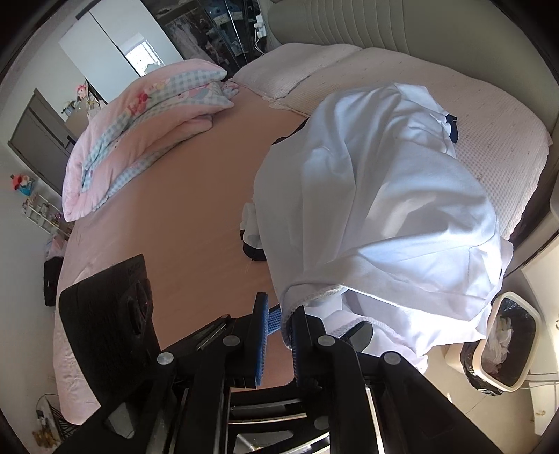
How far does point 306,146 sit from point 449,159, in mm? 176 mm
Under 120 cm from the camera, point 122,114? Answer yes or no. Yes
